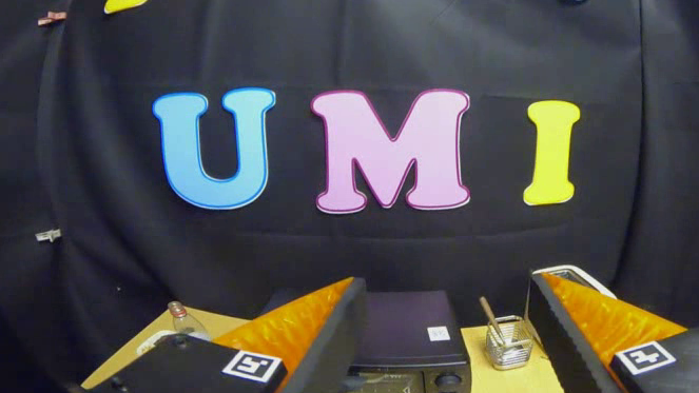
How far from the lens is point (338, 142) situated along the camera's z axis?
26.23 inches

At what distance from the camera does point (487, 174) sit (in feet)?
2.198

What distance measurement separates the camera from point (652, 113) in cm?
59.5

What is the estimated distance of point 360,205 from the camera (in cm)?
69.6

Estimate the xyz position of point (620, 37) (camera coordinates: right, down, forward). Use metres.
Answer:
(0.668, -0.444, 0.558)

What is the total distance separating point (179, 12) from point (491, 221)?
91.2cm

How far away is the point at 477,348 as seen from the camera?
62.7cm

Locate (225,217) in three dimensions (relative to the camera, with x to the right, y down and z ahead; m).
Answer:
(-0.283, 0.065, 0.730)

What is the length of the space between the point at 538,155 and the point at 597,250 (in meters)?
0.370

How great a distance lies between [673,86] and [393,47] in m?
0.751

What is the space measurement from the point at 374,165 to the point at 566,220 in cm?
48.2

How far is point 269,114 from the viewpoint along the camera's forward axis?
26.08 inches

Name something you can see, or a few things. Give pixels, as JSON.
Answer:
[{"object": "small white sticker", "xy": [439, 333]}, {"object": "toaster oven", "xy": [396, 353]}, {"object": "white square marker", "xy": [252, 365]}]

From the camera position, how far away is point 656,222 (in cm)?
63.5

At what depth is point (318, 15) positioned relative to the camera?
601mm
